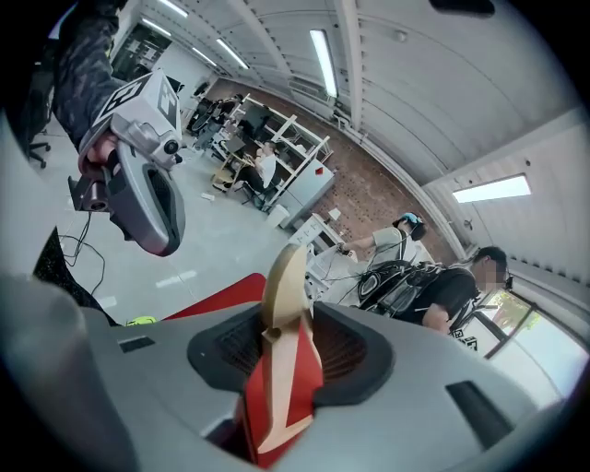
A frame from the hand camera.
[request] How far away from the viewer does point (x=241, y=211) sit, in m? Number only.
[reply] 2.42
[request] Point (x=241, y=253) vs point (x=280, y=120), which is nearer the lens?
[reply] point (x=241, y=253)
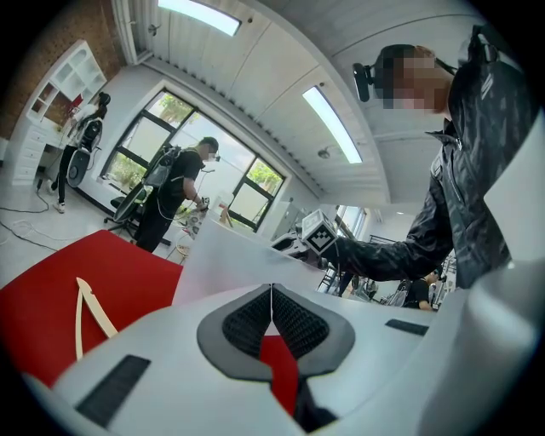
[request] How far away from the viewer does point (x=159, y=266) sit, in m? Number only.
[reply] 0.33
[request] Point (x=167, y=294) vs point (x=180, y=126), which is nearer the lens?
[reply] point (x=167, y=294)
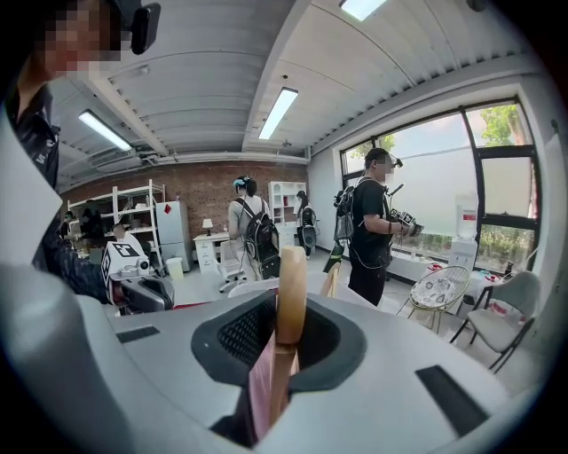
[request] How far away from the viewer does point (x=347, y=124) sit, in m? Number only.
[reply] 2.24
[request] Point (x=197, y=269) vs point (x=324, y=238), which is nearer the lens?
[reply] point (x=197, y=269)
